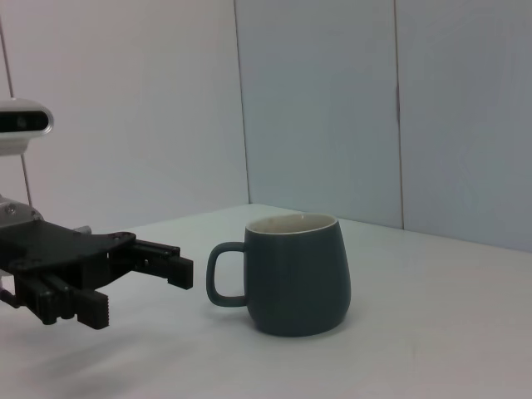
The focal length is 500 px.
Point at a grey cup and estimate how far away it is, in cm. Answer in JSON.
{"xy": [296, 269], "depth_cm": 40.8}
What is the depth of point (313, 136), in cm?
82.3
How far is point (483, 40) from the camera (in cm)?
56.8
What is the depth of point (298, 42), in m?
0.81
